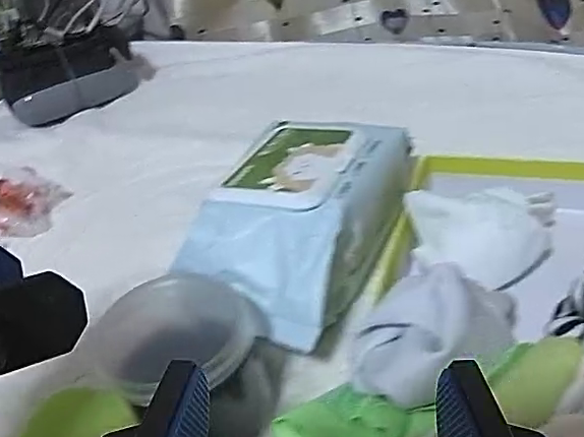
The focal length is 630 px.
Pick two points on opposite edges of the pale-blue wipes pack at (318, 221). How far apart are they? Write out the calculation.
Actual size ≈ 8.8 cm
Opposite edges: (238, 164), (374, 261)
Size in pixels = √((374 − 238)² + (261 − 164)²) = 167 px
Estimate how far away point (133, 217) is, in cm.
43.7
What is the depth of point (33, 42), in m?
0.598
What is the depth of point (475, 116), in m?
0.481
